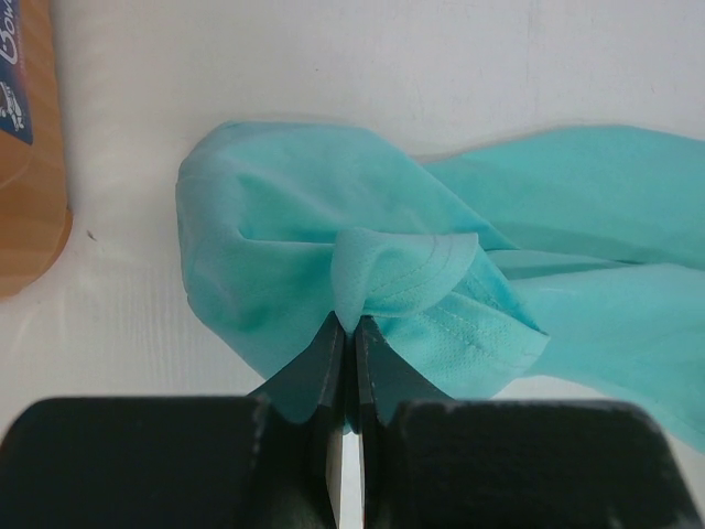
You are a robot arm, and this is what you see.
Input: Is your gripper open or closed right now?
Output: My gripper is closed, with its fingertips together on a fold of fabric.
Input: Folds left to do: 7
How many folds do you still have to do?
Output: I still have 7 folds to do.
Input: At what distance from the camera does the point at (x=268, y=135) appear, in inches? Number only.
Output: 10.5
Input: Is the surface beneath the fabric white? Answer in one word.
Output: Yes
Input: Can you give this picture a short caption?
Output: A gripper's dark jaws meet at a piece of bunched fabric on a white surface.
